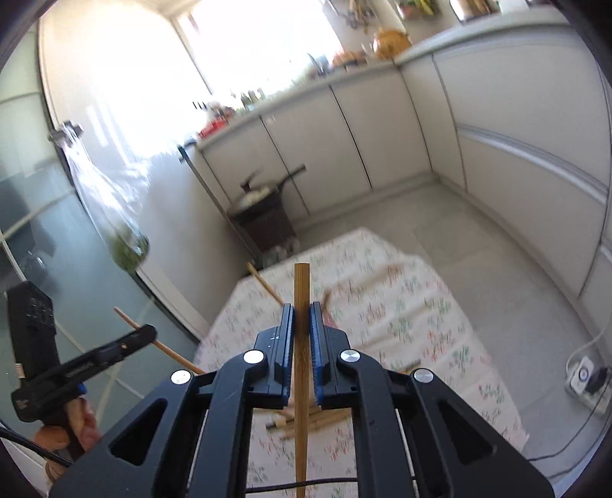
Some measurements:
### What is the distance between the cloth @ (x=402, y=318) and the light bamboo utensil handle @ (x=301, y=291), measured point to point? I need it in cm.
I get 34 centimeters.

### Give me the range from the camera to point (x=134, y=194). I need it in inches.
It's roughly 16 inches from the lens.

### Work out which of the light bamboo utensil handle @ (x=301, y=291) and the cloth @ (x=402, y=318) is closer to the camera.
It's the light bamboo utensil handle.

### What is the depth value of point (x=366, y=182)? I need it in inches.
About 50 inches.

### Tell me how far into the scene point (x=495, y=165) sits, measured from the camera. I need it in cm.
Depth: 57 centimeters.

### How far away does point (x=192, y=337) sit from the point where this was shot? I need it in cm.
The depth is 62 centimeters.

